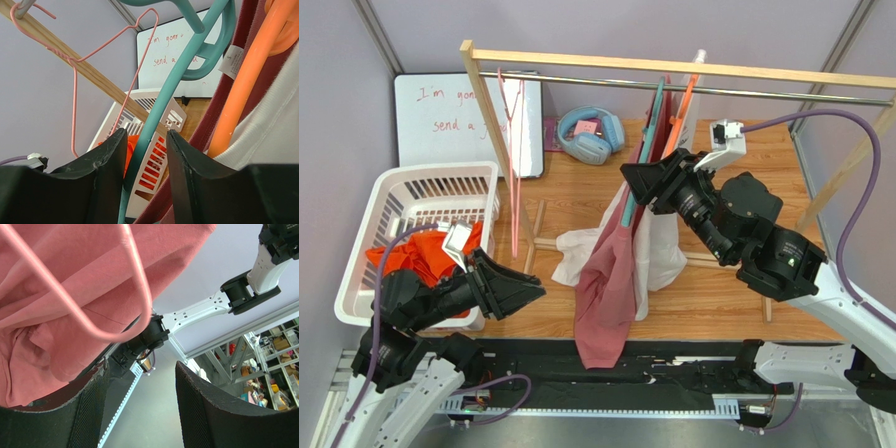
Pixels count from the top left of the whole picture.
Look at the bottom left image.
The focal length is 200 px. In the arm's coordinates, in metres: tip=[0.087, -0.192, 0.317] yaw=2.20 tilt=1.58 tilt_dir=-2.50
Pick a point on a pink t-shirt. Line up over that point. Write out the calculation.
Pink t-shirt: at (48, 317)
Where the gripper would land: (2, 438)
Offset right in the image ~ -0.043 m, after correcting for the viewing angle (in raw pixels, the point is right of the landing spot)
Offset up in the image ~ 0.121 m
Image right, in the arm's axes = (cos(yaw), sin(yaw)) = (cos(2.20), sin(2.20)) = (-0.589, 0.808)
Image up, in the arm's axes = (-sin(yaw), cos(yaw)) = (-0.808, -0.589)
Move = offset right * image right + offset up * image up = -0.043 * (-0.589, 0.808) + 0.121 * (-0.808, -0.589) = (-0.072, -0.106) m
Target = tip + move = (0.087, -0.192) + (-0.072, -0.106) = (0.015, -0.298) m
Length of the move = sqrt((-0.072)**2 + (-0.106)**2) = 0.128 m
Lined up before moving (within 0.02 m)? 0.128 >= 0.02, so no
